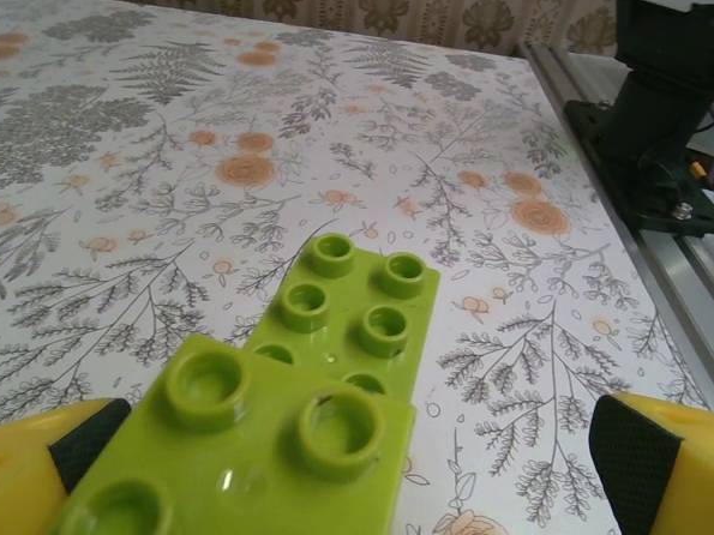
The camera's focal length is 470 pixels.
- the green block at pixel 347,316 up/down offset (gripper frame): Up 0.8 inches
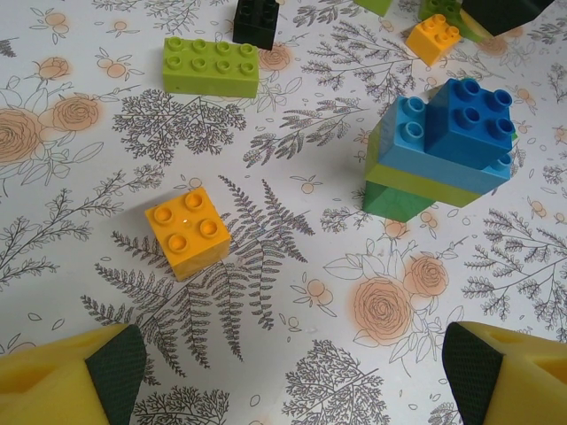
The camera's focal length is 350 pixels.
- the green brick at pixel 199,66 up/down offset (gripper frame): Up 2.4 inches
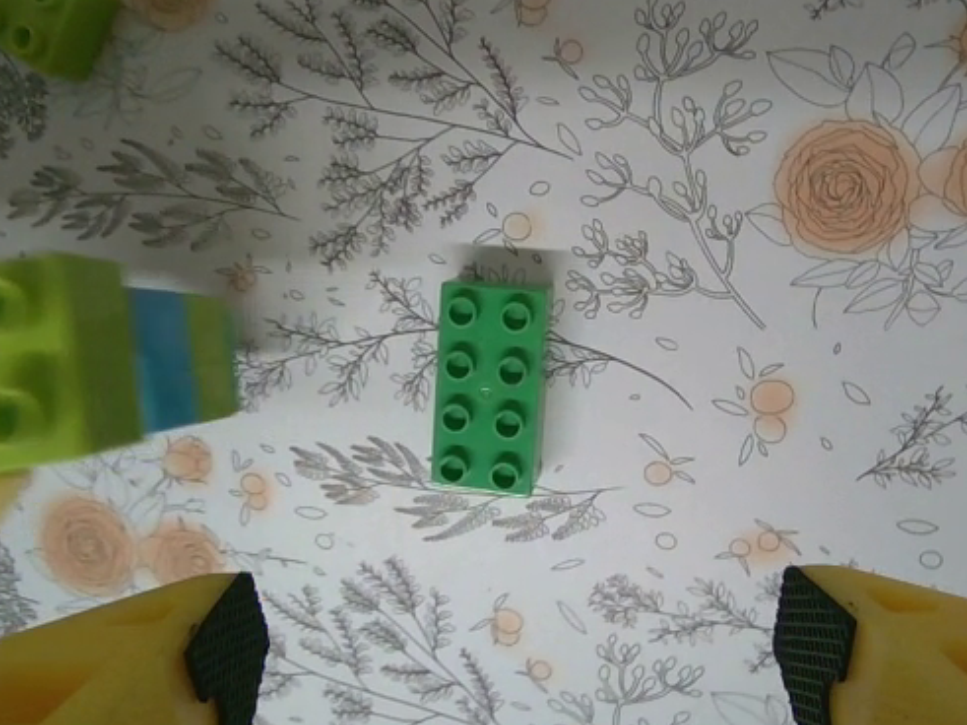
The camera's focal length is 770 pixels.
- the lime-green square brick at pixel 4,357 up/down offset (gripper frame): Up 0.7 inches
